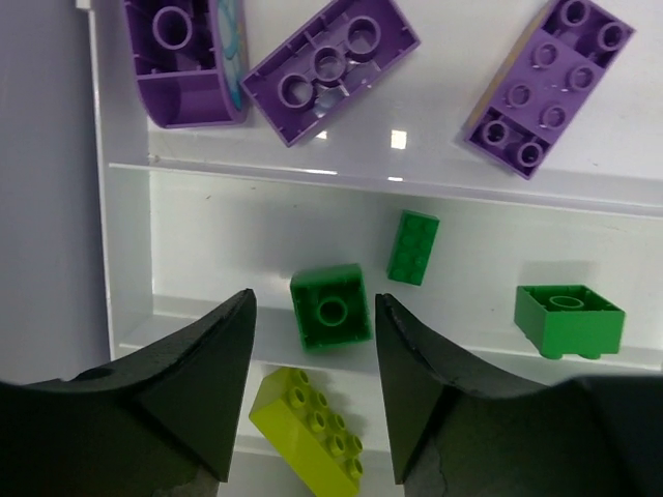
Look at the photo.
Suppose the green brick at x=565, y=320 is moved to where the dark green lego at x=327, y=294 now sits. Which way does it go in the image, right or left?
Left.
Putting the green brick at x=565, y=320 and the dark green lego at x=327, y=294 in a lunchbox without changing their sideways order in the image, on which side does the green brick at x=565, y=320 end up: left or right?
Right.
